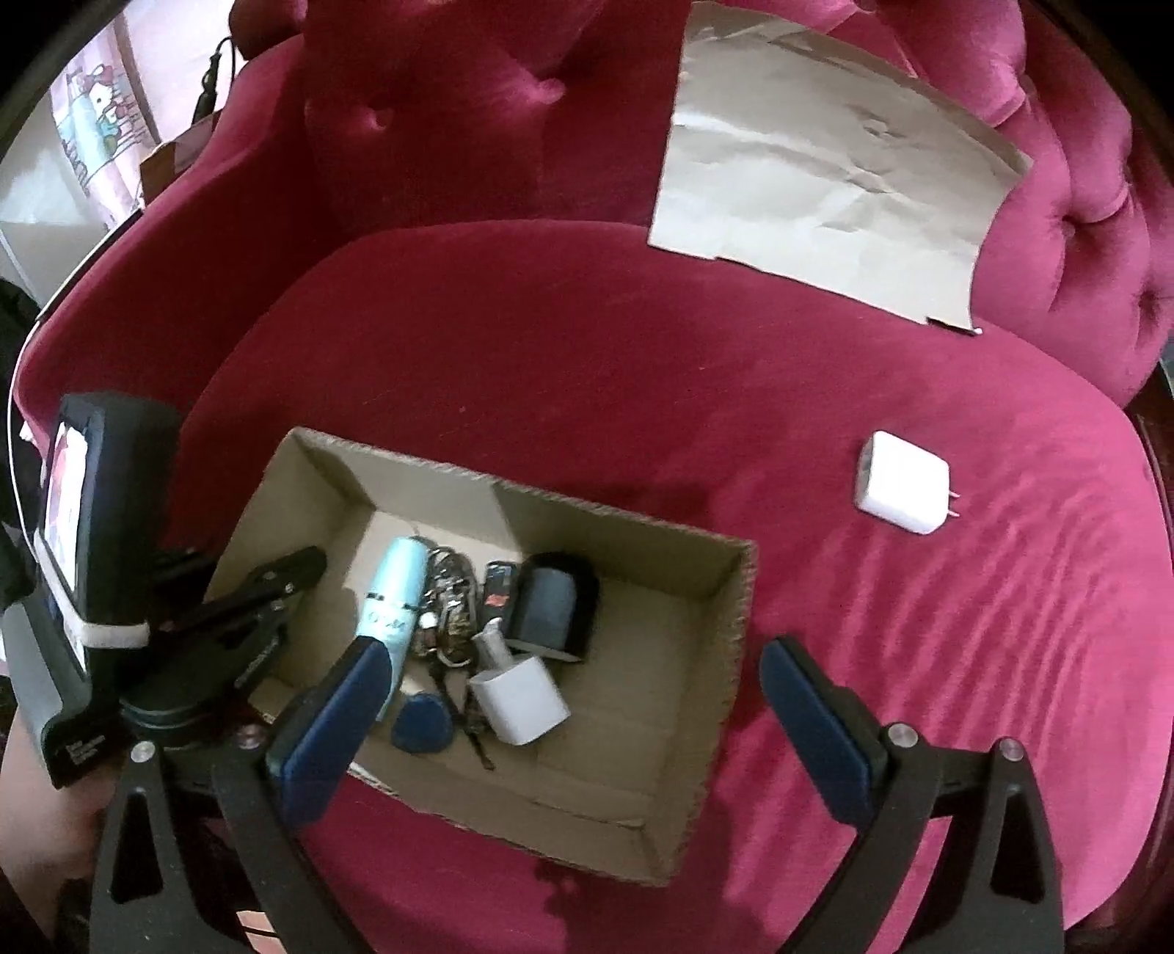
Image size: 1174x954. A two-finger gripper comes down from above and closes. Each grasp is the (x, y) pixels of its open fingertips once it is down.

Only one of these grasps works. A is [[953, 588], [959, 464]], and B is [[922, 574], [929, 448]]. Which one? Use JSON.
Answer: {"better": "B", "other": "misses"}

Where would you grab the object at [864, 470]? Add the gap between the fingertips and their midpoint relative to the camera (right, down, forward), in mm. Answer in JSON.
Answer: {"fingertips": [[828, 470], [949, 544]], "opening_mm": 90, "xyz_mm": [173, 0, 207]}

